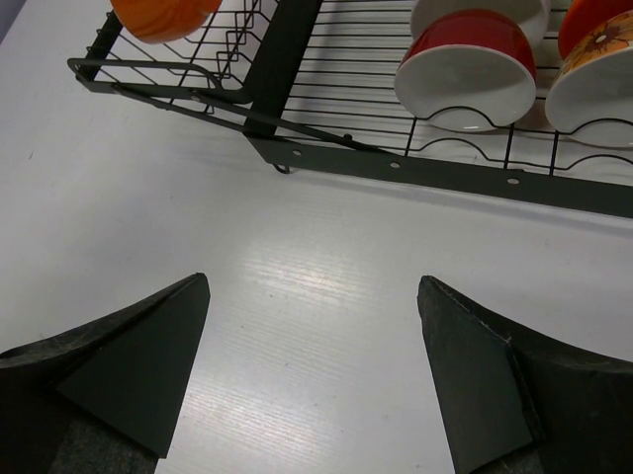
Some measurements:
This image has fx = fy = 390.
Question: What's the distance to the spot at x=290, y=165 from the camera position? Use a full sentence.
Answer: Measured from the camera, the spot at x=290, y=165 is 40.7 cm away.

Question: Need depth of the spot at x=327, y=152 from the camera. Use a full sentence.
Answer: The camera sees the spot at x=327, y=152 at a depth of 35.5 cm.

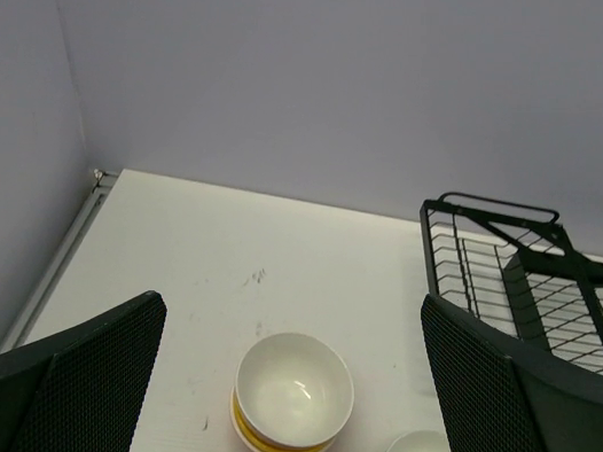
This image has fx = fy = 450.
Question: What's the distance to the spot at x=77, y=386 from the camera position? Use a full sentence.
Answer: Measured from the camera, the spot at x=77, y=386 is 9.5 cm away.

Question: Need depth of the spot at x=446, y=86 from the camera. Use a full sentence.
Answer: The camera sees the spot at x=446, y=86 at a depth of 59.8 cm.

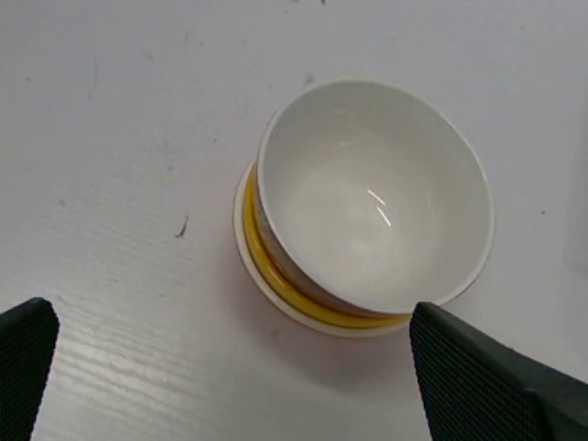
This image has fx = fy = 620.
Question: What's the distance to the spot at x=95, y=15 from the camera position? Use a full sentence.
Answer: Measured from the camera, the spot at x=95, y=15 is 40.1 cm away.

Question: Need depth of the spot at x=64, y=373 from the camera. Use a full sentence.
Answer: The camera sees the spot at x=64, y=373 at a depth of 30.9 cm.

